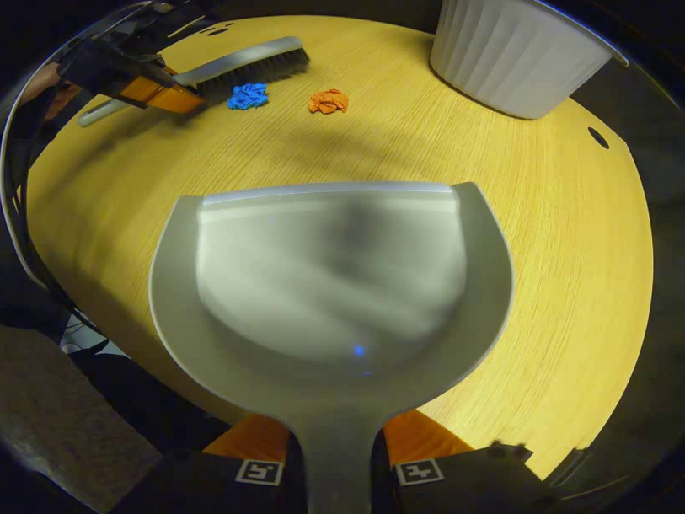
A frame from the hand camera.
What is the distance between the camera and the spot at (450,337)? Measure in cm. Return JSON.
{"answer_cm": 13.8}

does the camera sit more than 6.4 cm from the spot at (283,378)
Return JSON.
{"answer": true}

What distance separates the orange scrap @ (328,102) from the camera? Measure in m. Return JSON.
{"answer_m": 0.232}

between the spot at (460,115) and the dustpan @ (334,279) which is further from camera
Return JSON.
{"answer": "spot at (460,115)"}

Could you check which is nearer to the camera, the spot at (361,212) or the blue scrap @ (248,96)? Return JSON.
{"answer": "spot at (361,212)"}

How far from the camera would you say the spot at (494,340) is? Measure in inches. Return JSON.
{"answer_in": 4.4}

